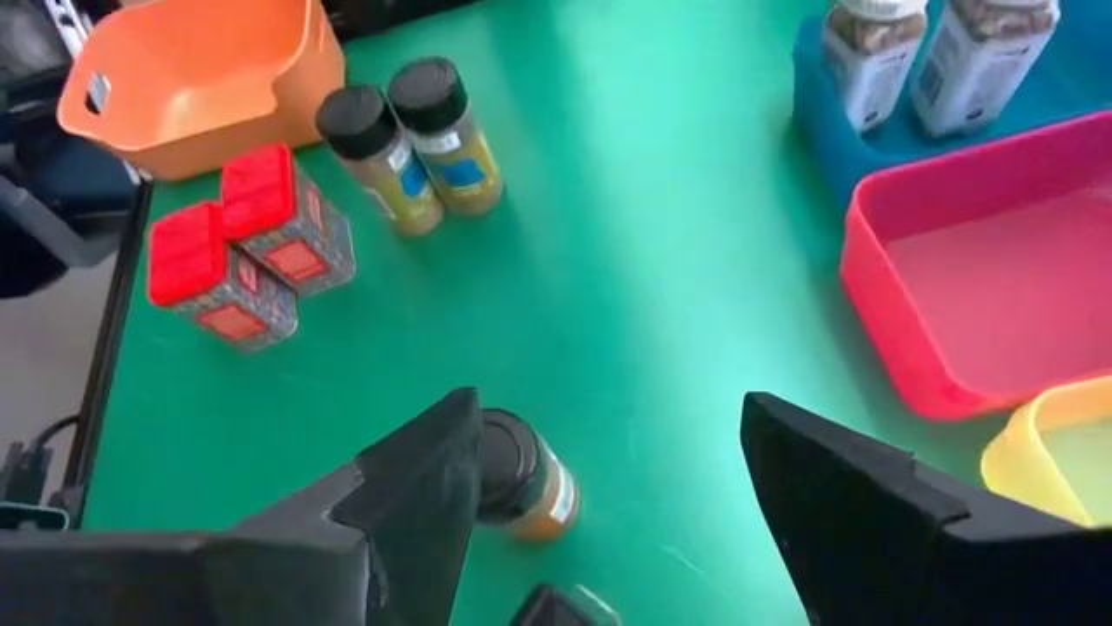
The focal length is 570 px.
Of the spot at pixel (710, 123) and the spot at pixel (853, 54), the spot at pixel (710, 123) is lower.
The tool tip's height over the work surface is 217 mm.
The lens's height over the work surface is 323 mm.
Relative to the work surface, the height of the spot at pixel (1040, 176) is 32 mm.
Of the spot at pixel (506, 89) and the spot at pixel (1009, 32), the spot at pixel (506, 89) is lower.
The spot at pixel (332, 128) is 105 mm above the work surface.
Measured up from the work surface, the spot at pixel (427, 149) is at 72 mm.
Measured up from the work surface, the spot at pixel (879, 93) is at 46 mm.
